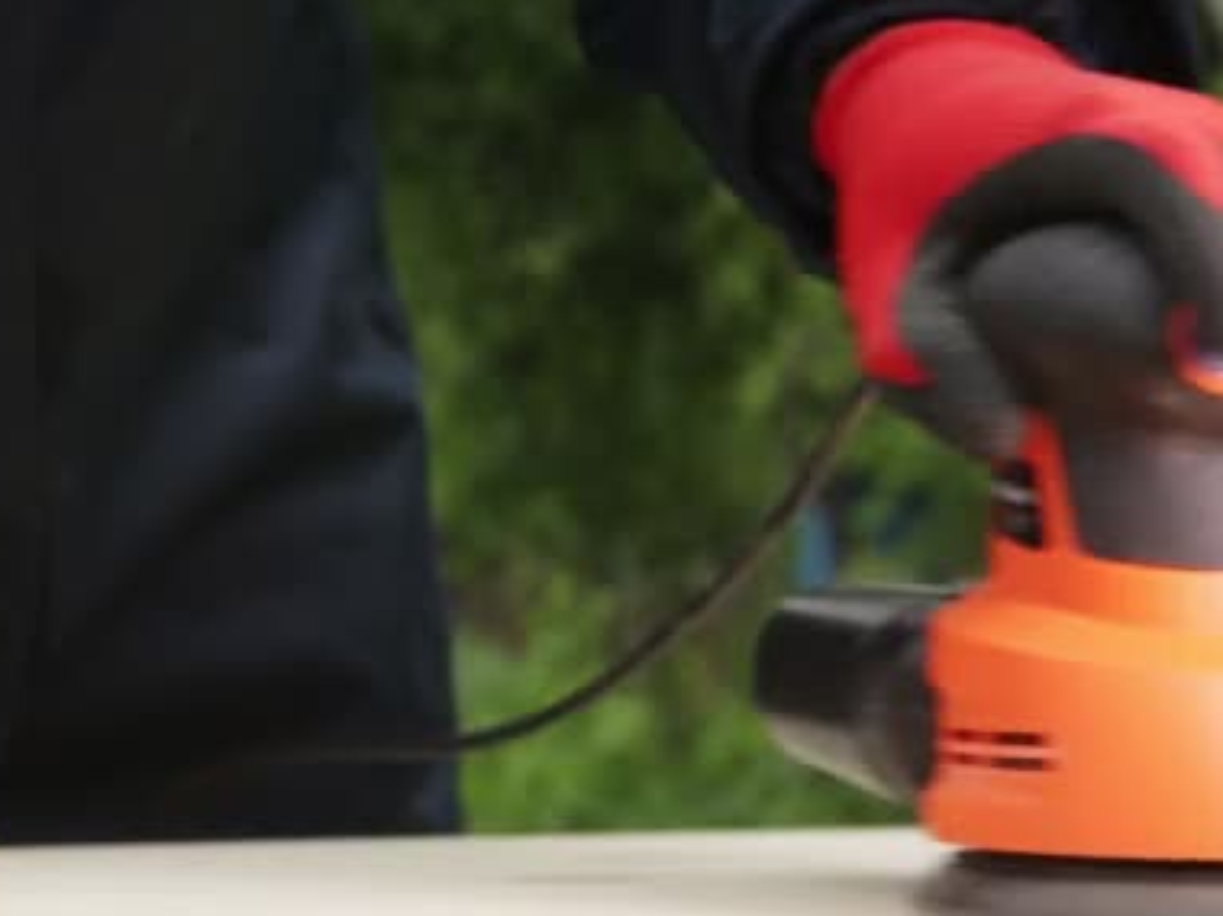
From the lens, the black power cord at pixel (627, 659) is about 1.66 m away.
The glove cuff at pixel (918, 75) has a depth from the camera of 1.32 m.
